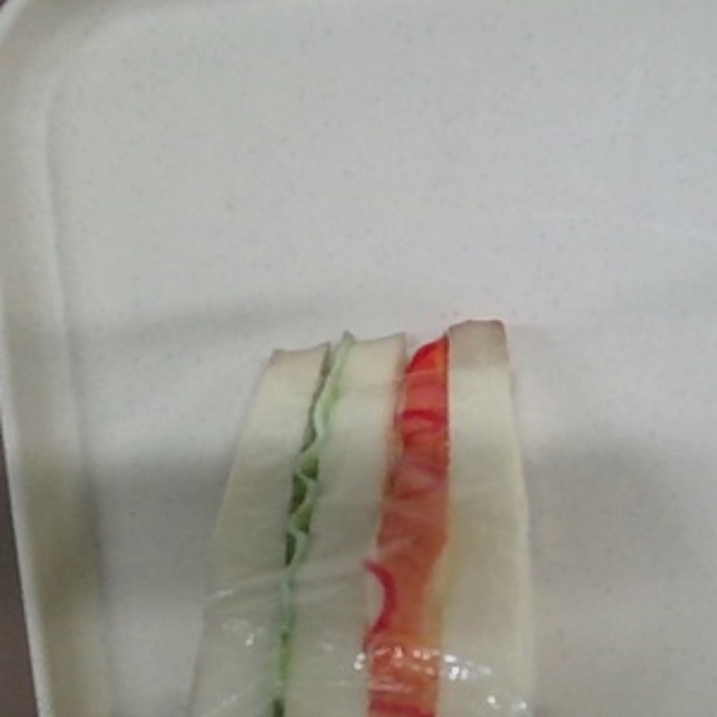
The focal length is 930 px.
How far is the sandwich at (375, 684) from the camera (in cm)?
14.0
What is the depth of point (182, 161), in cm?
18.6
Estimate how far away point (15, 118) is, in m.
0.184
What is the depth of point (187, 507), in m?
0.194
